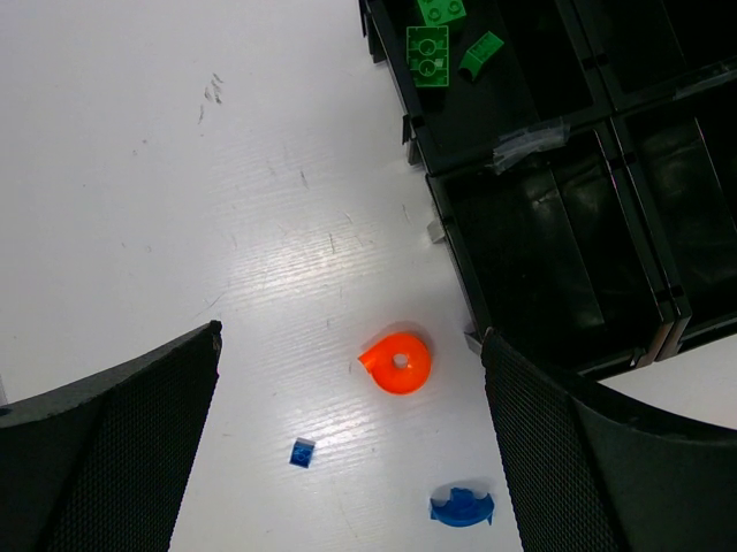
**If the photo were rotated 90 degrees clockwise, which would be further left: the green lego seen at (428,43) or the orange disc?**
The orange disc.

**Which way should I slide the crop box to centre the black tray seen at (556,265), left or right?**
Right.

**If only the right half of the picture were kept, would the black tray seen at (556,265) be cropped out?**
No.

